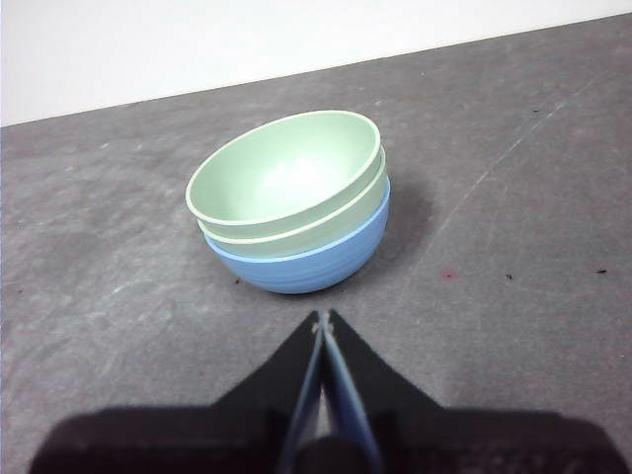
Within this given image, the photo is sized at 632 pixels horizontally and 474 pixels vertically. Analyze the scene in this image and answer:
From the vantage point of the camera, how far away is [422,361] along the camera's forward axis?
252 millimetres

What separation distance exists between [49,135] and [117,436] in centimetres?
90.0

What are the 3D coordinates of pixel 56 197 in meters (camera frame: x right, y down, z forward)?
(-0.336, -0.047, 0.563)

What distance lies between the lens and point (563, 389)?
0.726ft

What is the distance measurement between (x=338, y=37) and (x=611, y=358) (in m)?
0.621

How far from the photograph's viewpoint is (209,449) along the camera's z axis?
0.053 m

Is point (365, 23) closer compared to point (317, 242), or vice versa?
point (317, 242)

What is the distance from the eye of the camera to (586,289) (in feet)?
0.871

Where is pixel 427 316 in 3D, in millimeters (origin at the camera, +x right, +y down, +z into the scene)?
(64, 50, 277)

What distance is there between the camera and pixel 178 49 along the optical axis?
764 mm

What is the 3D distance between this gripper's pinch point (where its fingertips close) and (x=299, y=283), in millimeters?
152

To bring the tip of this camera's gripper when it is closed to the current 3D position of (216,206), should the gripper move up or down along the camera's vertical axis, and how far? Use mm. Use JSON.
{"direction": "up", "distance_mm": 47}

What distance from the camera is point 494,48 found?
63.0cm

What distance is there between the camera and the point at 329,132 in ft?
1.137

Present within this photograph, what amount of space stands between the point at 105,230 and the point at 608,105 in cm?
51.7

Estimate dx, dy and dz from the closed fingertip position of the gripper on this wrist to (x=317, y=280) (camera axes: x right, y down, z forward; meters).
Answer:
(-0.004, 0.003, 0.151)

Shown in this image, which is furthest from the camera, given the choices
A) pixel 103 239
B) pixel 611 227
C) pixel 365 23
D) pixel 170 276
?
pixel 365 23

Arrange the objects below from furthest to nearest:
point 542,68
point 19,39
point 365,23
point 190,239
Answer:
point 19,39 > point 365,23 > point 542,68 > point 190,239

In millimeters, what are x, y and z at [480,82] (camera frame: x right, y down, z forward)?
(191, -188, 547)

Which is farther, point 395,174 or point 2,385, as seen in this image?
point 395,174

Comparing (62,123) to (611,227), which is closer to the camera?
(611,227)

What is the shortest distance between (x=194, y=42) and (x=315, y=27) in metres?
0.211

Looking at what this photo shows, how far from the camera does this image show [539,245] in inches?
11.93

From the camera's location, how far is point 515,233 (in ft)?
1.042

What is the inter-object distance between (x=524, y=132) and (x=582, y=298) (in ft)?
0.710

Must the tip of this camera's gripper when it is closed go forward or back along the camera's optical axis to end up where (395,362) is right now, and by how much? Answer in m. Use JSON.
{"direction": "forward", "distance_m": 0.122}

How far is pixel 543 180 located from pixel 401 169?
4.87 inches
